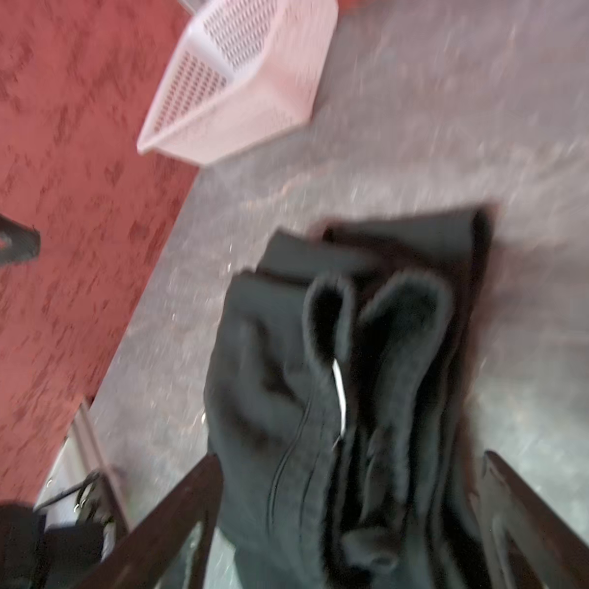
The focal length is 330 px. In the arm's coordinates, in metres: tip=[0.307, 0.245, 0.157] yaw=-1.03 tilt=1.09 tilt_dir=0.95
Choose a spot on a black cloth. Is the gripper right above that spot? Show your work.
Black cloth: pixel (348, 510)
Going straight down, the gripper lands at: (490, 471)
Error right in the image ≈ -0.059 m
Error up in the image ≈ -0.017 m
Image right, in the arm's axes = (cos(yaw), sin(yaw)) = (cos(-1.03), sin(-1.03)) = (0.515, -0.857)
Image up, in the arm's axes = (-sin(yaw), cos(yaw)) = (0.857, 0.515)
Move = error right × image right + error up × image up = -0.059 × (0.515, -0.857) + (-0.017) × (0.857, 0.515) = (-0.045, 0.042) m
Target = tip + move = (0.307, 0.245) + (-0.045, 0.042) = (0.262, 0.287) m
Length of the move = √((-0.045)² + 0.042²) = 0.062 m
Lined up (within 0.02 m)? 0.062 ≥ 0.02, so no
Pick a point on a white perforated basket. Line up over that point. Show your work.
White perforated basket: pixel (237, 91)
Going straight down, the gripper lands at: (490, 471)
Error right in the image ≈ -0.166 m
Error up in the image ≈ 0.351 m
Image right, in the arm's axes = (cos(yaw), sin(yaw)) = (cos(-1.03), sin(-1.03)) = (0.515, -0.857)
Image up, in the arm's axes = (-sin(yaw), cos(yaw)) = (0.857, 0.515)
Move = error right × image right + error up × image up = -0.166 × (0.515, -0.857) + 0.351 × (0.857, 0.515) = (0.215, 0.323) m
Target = tip + move = (0.307, 0.245) + (0.215, 0.323) = (0.522, 0.568) m
Length of the move = √(0.215² + 0.323²) = 0.388 m
Lined up to begin with (within 0.02 m)? 0.388 ≥ 0.02, so no
